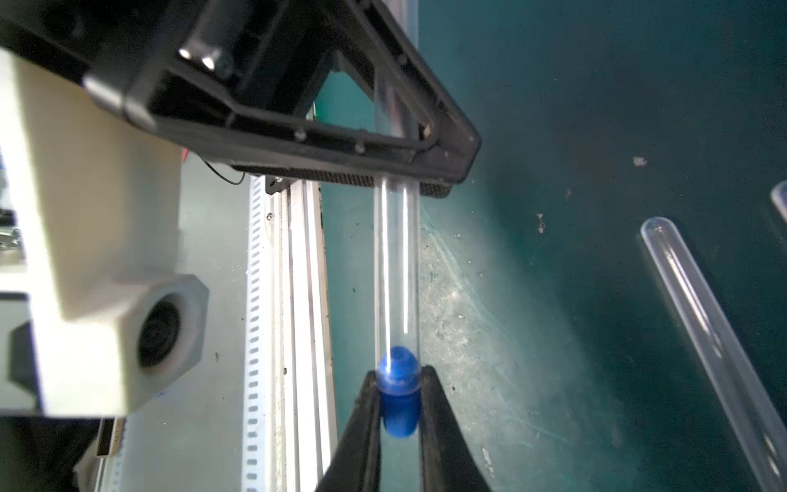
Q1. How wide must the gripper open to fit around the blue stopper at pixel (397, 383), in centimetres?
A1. Maybe 1.2 centimetres.

